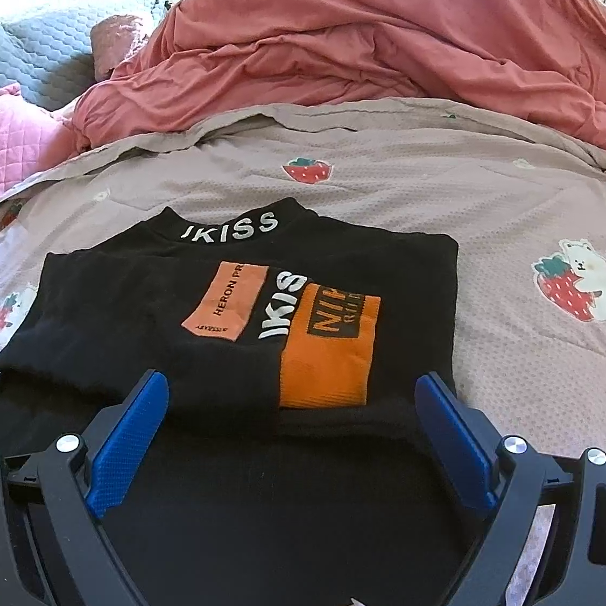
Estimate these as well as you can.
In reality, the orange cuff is 0.052 meters wide.
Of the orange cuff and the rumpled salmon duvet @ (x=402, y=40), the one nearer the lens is the orange cuff.
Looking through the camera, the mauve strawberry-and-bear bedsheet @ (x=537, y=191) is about 0.282 meters away.
